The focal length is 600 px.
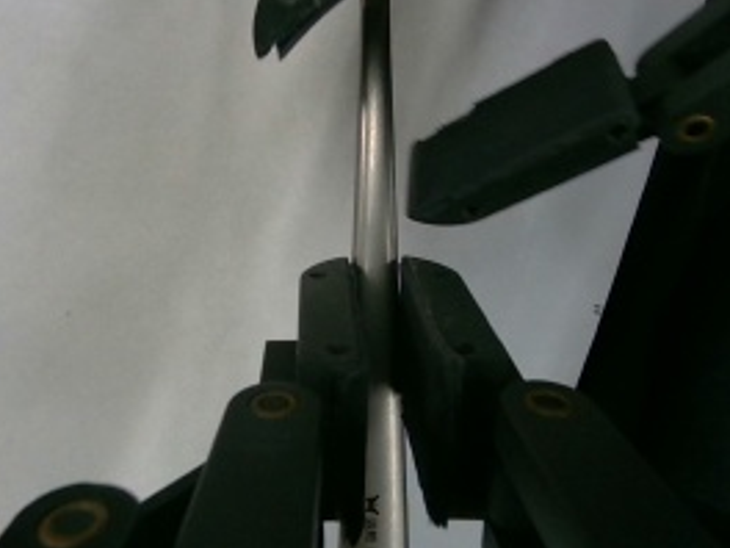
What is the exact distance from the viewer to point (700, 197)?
0.697 ft

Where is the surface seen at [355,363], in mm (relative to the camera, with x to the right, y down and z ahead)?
(-1, 10, 70)

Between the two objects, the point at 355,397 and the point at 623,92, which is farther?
the point at 623,92

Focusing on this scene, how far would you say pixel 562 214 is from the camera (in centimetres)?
18.0

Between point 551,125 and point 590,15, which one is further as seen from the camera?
point 590,15

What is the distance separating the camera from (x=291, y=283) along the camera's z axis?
0.537ft

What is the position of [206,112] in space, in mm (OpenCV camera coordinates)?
(-43, -43, 157)

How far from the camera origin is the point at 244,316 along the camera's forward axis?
0.161m

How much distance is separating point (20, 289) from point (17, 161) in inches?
1.29

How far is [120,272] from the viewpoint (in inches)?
6.05

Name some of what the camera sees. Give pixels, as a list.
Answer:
- metal fork (371,167)

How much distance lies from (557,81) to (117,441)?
0.136m

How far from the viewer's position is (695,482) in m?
0.227

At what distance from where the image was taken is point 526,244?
178mm

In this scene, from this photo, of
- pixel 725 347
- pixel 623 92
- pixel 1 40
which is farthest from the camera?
pixel 725 347

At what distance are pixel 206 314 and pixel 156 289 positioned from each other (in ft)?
0.048

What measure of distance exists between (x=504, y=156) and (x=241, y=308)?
0.276 feet

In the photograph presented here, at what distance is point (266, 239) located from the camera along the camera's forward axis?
162mm
